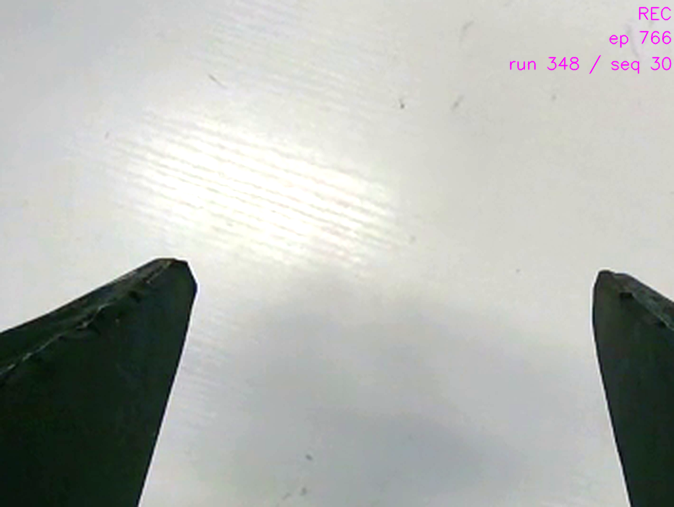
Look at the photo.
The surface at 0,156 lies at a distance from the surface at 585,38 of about twenty-nine centimetres.
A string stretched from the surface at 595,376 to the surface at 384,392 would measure ten centimetres.
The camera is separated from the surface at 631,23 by thirty-six centimetres.
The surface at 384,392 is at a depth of thirty-six centimetres.
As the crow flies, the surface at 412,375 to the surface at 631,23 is twenty-one centimetres.
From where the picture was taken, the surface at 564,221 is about thirty-six centimetres away.
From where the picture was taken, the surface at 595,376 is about thirty-six centimetres away.
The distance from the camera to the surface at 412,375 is thirty-six centimetres.
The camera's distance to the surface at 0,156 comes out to thirty-six centimetres.
